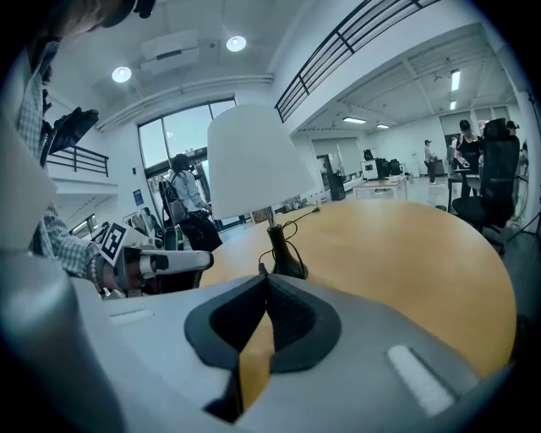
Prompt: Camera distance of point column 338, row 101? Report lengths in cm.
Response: About 200.4 centimeters from the camera.

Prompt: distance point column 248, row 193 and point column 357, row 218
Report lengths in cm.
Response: About 44.6 centimeters, straight-line.

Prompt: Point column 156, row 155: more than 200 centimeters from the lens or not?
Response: Yes

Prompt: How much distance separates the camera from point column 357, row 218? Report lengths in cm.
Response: The depth is 41.9 centimeters.

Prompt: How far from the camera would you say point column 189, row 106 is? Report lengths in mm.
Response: Its depth is about 2951 millimeters.

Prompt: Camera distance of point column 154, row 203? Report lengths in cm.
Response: That's 308.1 centimeters.

